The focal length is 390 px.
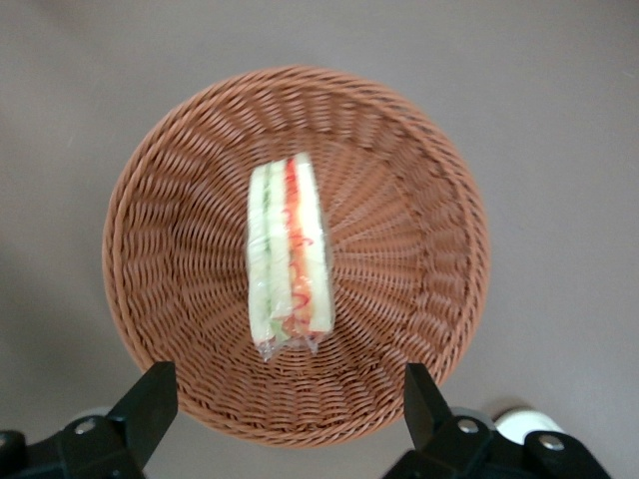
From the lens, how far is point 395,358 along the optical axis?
33.1cm

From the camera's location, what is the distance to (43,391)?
35.7 cm

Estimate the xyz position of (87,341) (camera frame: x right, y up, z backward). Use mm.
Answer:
(-215, -89, -352)

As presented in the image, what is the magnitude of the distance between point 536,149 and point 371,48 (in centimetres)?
16.9

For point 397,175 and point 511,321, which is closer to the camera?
point 397,175

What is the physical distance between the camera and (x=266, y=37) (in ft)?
1.066

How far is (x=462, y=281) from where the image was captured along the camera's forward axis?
0.302 m

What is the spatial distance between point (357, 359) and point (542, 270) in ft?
0.617

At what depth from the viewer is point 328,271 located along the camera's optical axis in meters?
0.245

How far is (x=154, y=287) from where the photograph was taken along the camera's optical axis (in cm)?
31.9

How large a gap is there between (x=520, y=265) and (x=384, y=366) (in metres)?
0.155

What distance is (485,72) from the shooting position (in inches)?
13.06

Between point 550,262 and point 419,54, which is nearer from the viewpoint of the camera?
point 419,54

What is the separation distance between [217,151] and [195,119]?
3.9 cm

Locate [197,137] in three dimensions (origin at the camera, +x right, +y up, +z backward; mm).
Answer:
(-95, 82, -295)

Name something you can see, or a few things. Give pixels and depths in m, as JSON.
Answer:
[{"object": "basket", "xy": [181, 149], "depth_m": 0.295}]

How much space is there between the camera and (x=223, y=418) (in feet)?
1.006

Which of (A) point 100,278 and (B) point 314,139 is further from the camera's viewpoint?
(A) point 100,278
